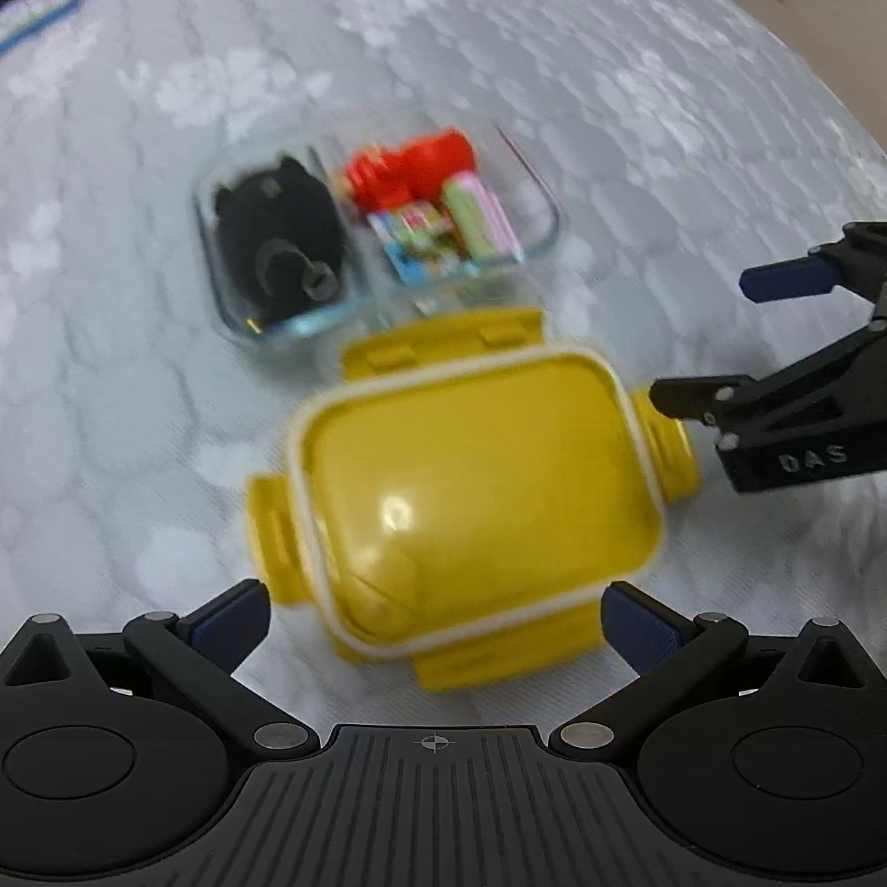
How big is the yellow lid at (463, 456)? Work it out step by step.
Actual size ≈ 15.9 cm
Endpoints: (436, 341), (504, 626)
Apparent size = sqrt((504 - 436)^2 + (626 - 341)^2) = 293 px
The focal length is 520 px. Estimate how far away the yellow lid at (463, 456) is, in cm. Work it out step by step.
Distance = focal length * actual size / apparent size = 520 * 15.9 / 293 = 28.2 cm
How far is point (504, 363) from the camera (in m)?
0.29
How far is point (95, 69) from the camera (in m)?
0.35
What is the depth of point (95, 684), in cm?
6.2
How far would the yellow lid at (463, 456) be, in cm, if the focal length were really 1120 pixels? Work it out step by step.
Distance = focal length * actual size / apparent size = 1120 * 15.9 / 293 = 60.8 cm
